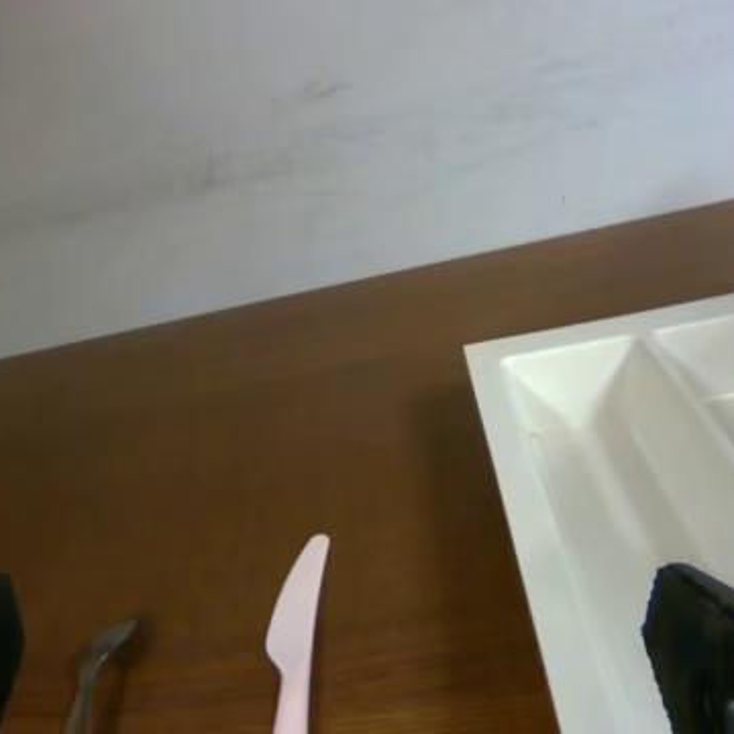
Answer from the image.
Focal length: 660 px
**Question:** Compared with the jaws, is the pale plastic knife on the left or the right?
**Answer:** left

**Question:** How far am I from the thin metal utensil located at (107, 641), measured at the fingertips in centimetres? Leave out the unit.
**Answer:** 25.8

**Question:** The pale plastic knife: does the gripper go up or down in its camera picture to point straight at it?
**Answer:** down

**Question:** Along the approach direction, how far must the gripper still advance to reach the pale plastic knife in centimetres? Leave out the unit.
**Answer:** 13.7

